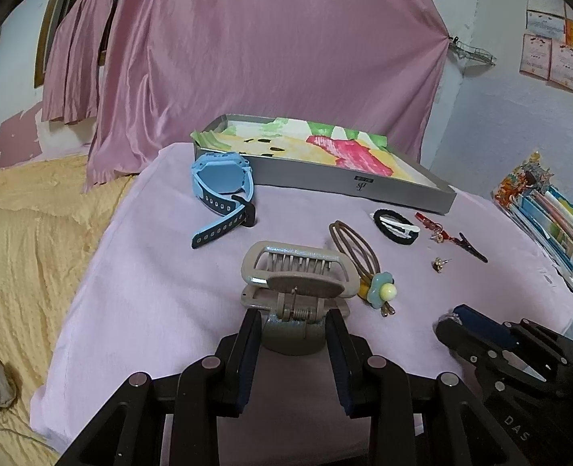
Input: need distance the spot at pixel [351, 307] to the spot at pixel [458, 178]
A) 368.7 centimetres
B) 229.6 centimetres
C) 89.1 centimetres
D) 143.0 centimetres
Output: D
Input: need distance the spot at pixel [324, 116] to the spot at pixel [239, 426]
A) 37.4 centimetres
B) 65.2 centimetres
C) 113.4 centimetres
Output: C
Input: need distance the spot at pixel [272, 72] to the spot at pixel [203, 277]
A) 61.8 centimetres
B) 100.4 centimetres
Output: B
Input: Of the two, the spot at pixel [239, 426] and the spot at pixel [203, 277], which one is farther back?
A) the spot at pixel [203, 277]
B) the spot at pixel [239, 426]
Output: A
